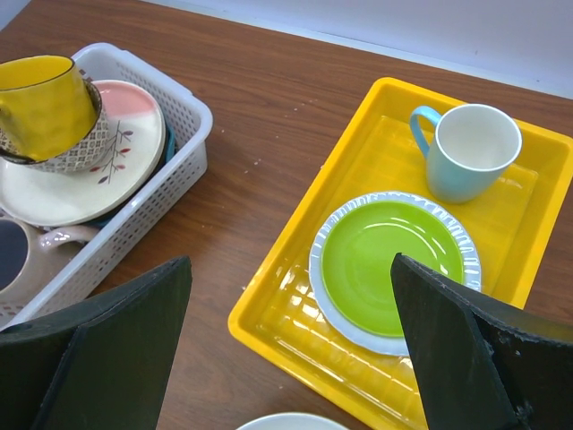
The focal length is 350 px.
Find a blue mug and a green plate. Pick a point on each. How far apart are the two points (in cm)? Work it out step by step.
Blue mug: pixel (476, 143), depth ≈ 39.4 cm
Green plate: pixel (377, 230), depth ≈ 41.3 cm
Offset across the image ≈ 14.6 cm
Depth offset = 41.3 − 39.4 = 1.9 cm
Distance = √(offset across the image² + depth offset²) = √(14.6² + 1.9²) = 14.7 cm
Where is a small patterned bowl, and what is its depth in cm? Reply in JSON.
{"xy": [81, 157], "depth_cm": 36.3}
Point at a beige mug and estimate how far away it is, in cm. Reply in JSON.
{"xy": [34, 254], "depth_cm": 35.6}
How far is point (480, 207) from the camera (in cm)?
43.2
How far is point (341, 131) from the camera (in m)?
0.508
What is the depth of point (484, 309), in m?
0.086
